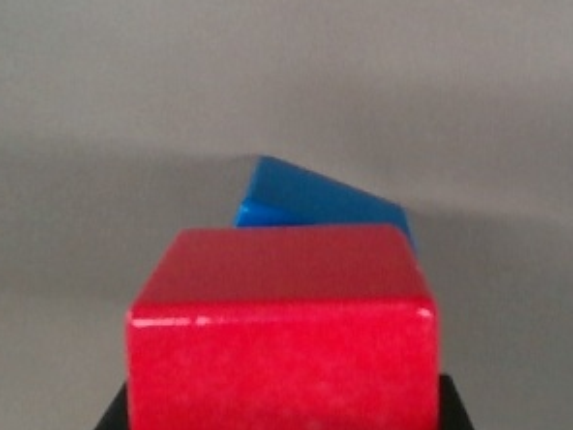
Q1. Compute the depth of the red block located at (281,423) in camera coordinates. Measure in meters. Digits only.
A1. 0.131

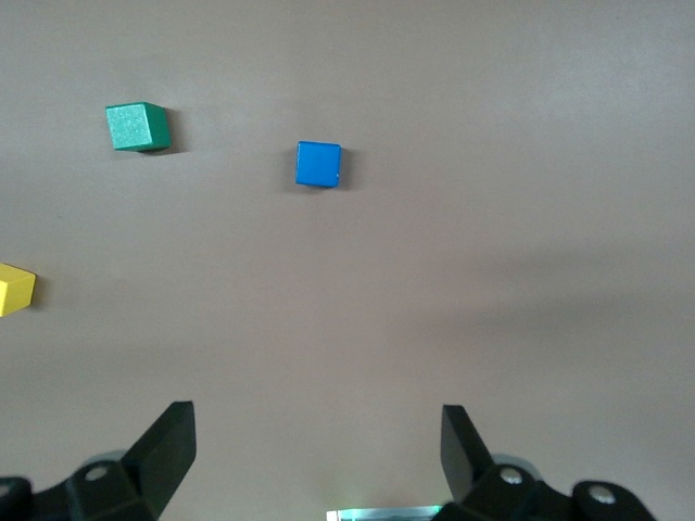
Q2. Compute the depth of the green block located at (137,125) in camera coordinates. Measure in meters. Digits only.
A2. 0.488

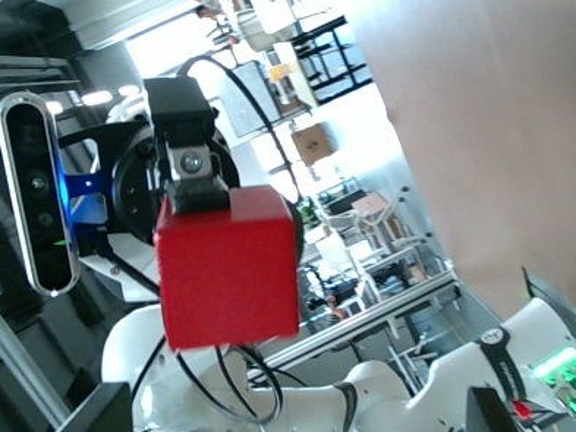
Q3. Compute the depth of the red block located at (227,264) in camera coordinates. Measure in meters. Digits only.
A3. 0.209

